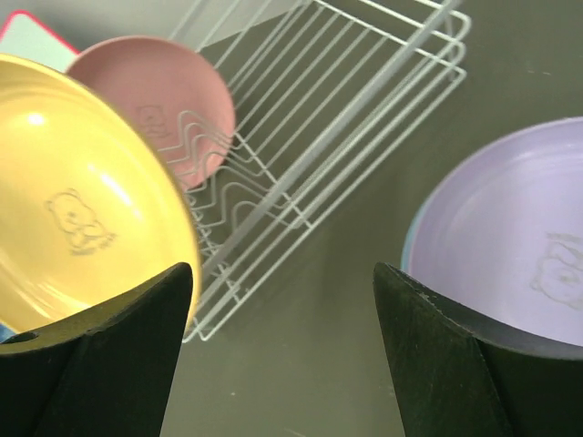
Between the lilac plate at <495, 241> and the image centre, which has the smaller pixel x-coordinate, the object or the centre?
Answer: the centre
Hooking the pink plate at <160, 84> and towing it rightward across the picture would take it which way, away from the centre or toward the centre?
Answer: toward the centre
